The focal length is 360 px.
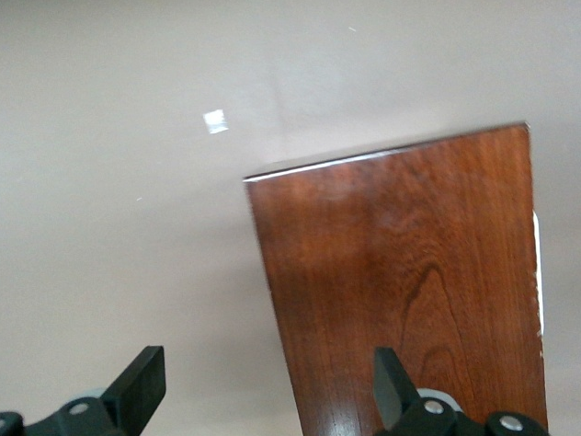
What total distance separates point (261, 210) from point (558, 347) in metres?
0.57

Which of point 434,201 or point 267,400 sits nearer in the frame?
point 434,201

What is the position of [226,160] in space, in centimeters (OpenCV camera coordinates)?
(-9.5, -8.5, 53.0)

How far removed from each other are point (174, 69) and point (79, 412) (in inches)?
19.49

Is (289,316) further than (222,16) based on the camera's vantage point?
No

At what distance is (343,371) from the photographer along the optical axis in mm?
361

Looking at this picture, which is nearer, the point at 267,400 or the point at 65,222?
the point at 65,222

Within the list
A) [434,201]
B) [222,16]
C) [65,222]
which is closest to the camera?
[434,201]

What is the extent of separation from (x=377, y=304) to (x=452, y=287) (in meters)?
0.07

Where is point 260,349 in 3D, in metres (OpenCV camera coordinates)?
(-0.050, 0.219, 0.589)

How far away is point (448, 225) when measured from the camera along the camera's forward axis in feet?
1.08

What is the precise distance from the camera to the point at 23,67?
1.678 feet

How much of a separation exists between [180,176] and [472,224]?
39.9cm

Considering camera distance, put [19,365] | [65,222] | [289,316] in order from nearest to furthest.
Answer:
[289,316] < [65,222] < [19,365]

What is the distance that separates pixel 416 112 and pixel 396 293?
289 mm

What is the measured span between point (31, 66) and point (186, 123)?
233mm

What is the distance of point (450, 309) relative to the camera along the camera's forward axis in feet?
1.13

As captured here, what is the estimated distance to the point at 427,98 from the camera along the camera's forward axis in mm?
504

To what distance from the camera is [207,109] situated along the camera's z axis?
516 millimetres

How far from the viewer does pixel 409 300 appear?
13.55 inches

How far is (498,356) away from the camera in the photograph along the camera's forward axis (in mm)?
353

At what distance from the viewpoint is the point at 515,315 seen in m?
0.34

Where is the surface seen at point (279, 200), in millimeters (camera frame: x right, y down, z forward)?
(-10, -16, 328)
